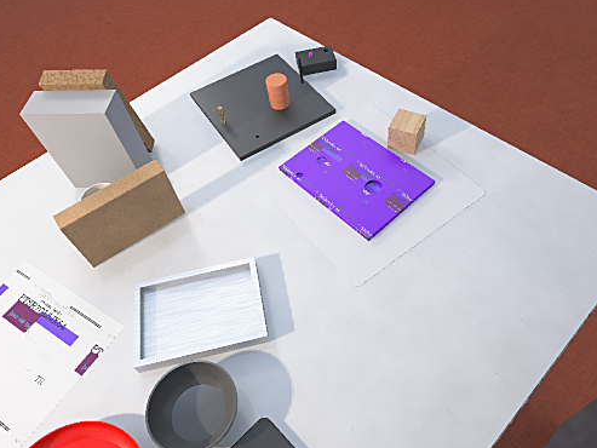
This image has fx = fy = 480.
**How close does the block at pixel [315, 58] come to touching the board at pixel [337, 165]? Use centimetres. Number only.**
15.2

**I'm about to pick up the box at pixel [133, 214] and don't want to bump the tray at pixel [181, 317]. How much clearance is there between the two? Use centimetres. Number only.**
7.9

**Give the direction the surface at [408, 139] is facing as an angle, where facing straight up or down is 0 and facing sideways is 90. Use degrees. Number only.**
90

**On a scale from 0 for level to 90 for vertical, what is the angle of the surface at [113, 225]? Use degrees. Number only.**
90

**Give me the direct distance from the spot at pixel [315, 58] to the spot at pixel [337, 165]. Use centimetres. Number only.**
26.9

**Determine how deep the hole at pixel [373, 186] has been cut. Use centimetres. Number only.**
0.7

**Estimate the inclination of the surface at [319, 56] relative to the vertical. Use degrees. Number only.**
87

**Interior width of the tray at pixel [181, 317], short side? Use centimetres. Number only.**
10.4

